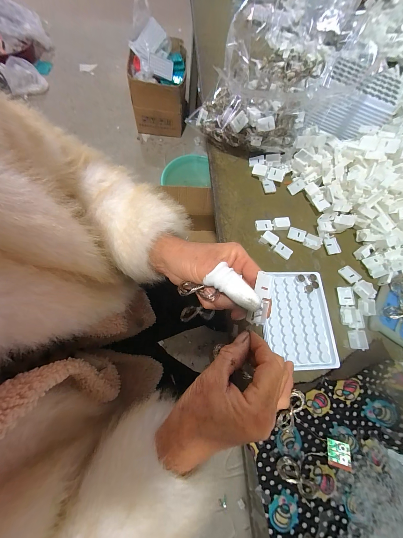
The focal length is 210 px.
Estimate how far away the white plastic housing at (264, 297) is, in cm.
22.0
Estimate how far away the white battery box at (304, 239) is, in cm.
33.9
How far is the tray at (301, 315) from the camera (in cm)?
29.1
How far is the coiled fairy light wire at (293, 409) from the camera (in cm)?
25.5
